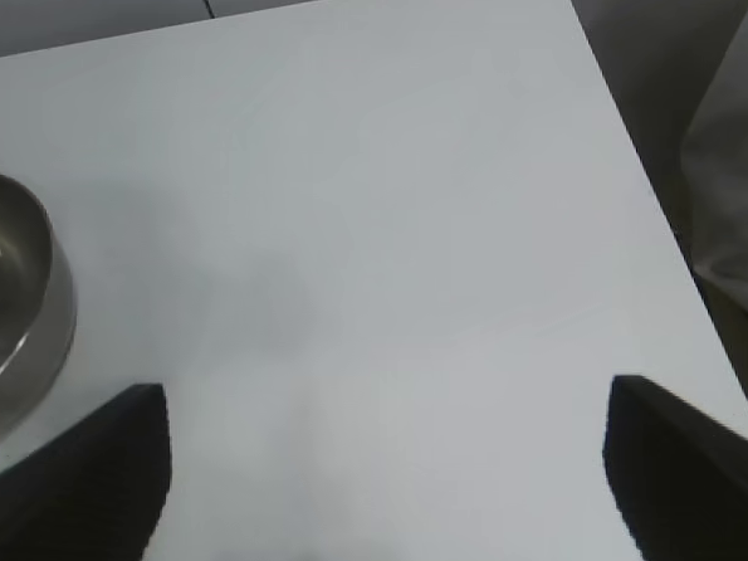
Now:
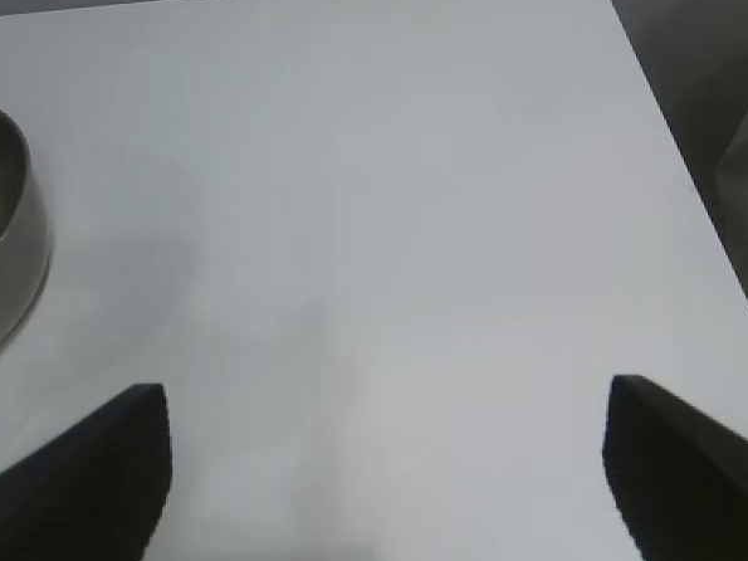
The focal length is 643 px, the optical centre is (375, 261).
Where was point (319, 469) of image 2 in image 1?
[314, 439]
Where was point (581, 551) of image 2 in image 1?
[559, 504]
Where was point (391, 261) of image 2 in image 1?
[376, 242]
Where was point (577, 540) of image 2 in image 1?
[556, 493]
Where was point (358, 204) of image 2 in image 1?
[343, 189]
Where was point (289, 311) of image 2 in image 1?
[280, 293]
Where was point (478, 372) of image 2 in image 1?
[461, 344]
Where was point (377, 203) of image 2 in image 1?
[361, 187]
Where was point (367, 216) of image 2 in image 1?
[352, 200]
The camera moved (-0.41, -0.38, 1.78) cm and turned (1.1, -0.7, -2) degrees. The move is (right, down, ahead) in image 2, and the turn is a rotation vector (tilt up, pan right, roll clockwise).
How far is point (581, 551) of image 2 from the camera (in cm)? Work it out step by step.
Same point in image 1: (559, 504)
Lens distortion: small
Corrected for the turn = (559, 504) rotated by (-1.1, 0.7, 2) degrees = (560, 526)
Parallax in y = 526 - 551 = -25 px
Pixels from centre = 526 - 261 = 265 px
Depth = (focal length * move down - pixels from centre * move ahead) / parallax = (643 * (-0.38) - 265 * 1.78) / (-25) = (-244.34 - 471.7) / (-25) = -716.04 / (-25) = 28.6 cm
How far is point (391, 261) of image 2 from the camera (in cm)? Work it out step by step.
Same point in image 1: (376, 242)
Lens distortion: small
Corrected for the turn = (376, 242) rotated by (-1.1, 0.7, 2) degrees = (384, 255)
Parallax in x = 384 - 391 = -7 px, too small to triangulate
Depth ≈ 40.0 cm
